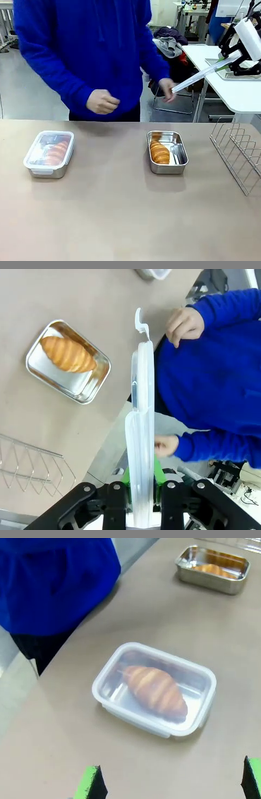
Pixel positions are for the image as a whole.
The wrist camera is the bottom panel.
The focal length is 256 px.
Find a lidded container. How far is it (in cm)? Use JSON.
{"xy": [154, 690], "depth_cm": 43.2}
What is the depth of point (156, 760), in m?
0.419
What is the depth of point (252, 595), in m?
0.615
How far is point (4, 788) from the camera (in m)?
0.391
